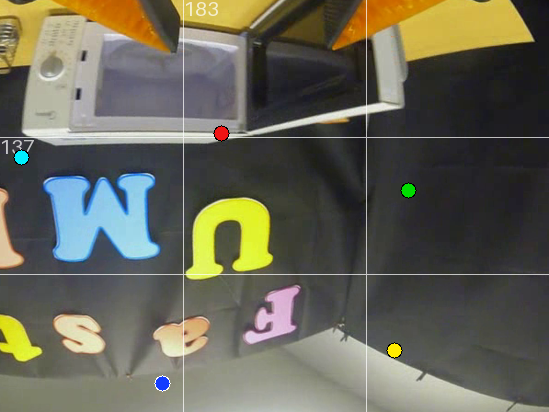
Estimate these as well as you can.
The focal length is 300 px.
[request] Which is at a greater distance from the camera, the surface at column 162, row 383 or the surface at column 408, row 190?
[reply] surface at column 162, row 383
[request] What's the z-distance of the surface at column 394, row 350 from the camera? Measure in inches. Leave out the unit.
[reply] 49.3
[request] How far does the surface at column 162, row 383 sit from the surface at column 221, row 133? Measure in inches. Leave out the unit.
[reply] 100.5
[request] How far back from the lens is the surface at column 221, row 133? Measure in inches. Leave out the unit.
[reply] 19.0
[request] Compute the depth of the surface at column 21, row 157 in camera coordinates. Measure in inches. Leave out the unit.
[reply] 24.0
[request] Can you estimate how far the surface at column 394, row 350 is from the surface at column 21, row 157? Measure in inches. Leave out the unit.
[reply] 68.5
